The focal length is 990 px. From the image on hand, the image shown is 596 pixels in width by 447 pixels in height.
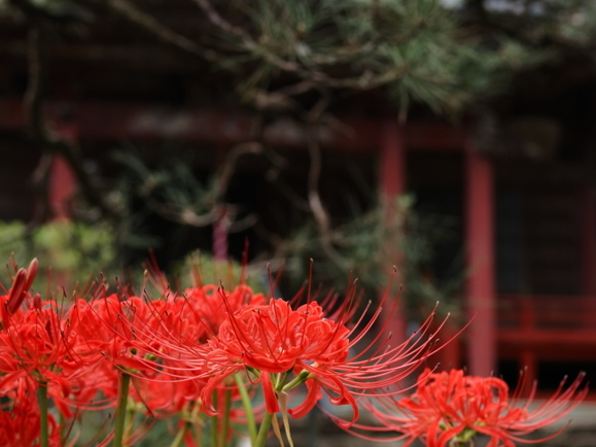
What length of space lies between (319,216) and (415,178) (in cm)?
773

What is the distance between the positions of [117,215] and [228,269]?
0.55 meters

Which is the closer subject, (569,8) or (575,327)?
(569,8)

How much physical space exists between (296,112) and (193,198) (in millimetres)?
1155

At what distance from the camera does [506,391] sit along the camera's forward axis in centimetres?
110

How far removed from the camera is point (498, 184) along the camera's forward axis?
36.3 ft

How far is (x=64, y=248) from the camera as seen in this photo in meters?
4.61

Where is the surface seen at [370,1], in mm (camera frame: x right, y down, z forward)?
(195, -598, 2713)

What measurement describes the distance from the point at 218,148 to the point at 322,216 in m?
6.25

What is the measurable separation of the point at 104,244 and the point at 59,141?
22.0 inches

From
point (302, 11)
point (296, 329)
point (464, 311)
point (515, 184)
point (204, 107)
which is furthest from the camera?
point (515, 184)

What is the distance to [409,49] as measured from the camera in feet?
8.56

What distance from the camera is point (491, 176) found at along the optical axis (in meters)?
9.23

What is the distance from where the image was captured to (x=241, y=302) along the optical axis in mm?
1182

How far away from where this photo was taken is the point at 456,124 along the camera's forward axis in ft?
9.16

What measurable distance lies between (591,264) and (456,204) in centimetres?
170

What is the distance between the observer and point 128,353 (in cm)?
94

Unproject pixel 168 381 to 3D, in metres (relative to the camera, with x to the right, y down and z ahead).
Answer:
(-0.14, 0.17, 1.07)

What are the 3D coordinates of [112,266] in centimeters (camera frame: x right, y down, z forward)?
(-81, 19, 434)

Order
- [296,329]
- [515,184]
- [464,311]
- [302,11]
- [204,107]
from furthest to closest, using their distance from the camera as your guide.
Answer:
1. [515,184]
2. [204,107]
3. [464,311]
4. [302,11]
5. [296,329]

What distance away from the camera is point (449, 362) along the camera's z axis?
30.3 ft

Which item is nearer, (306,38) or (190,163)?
(306,38)

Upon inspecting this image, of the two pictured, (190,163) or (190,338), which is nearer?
(190,338)
